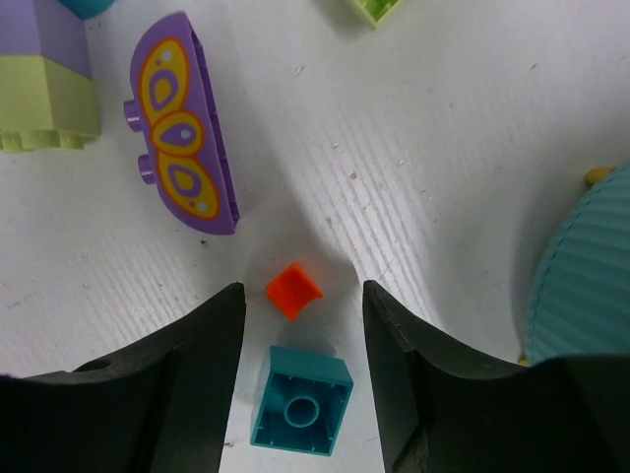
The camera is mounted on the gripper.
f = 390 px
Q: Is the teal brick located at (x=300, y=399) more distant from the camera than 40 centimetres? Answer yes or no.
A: no
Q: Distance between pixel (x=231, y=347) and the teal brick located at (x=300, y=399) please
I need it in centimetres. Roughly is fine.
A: 4 centimetres
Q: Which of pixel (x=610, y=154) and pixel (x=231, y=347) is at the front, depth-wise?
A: pixel (x=231, y=347)
